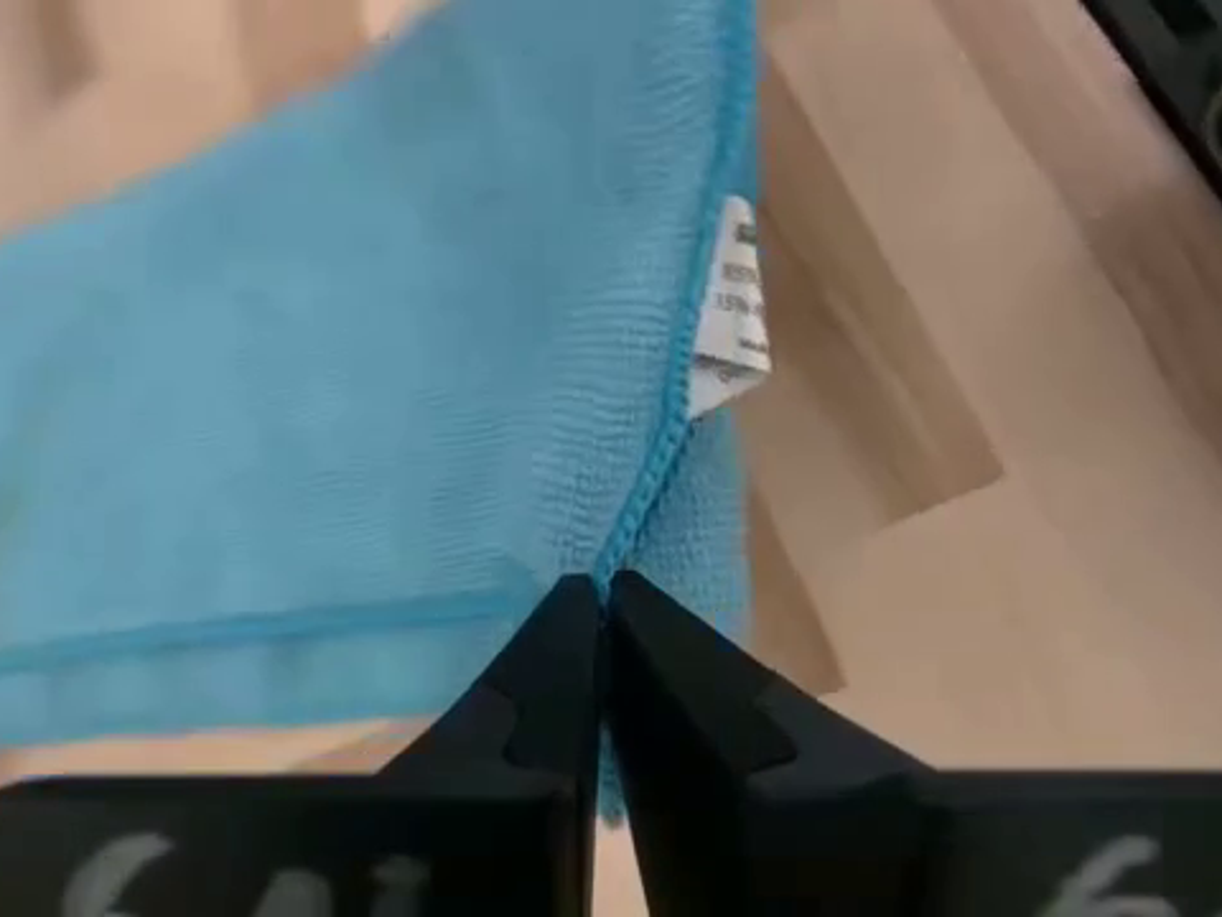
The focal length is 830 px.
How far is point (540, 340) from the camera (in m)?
0.18
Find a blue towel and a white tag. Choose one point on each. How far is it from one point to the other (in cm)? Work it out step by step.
Blue towel: pixel (187, 467), depth ≈ 22.7 cm
White tag: pixel (729, 345), depth ≈ 13.4 cm
Difference across the image ≈ 12.7 cm
Depth difference = 22.7 - 13.4 = 9.3 cm
Total distance = sqrt(difference across the image^2 + depth difference^2) = sqrt(12.7^2 + 9.3^2) = 15.7 cm
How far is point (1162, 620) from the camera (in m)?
0.15
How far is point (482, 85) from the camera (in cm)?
20.4
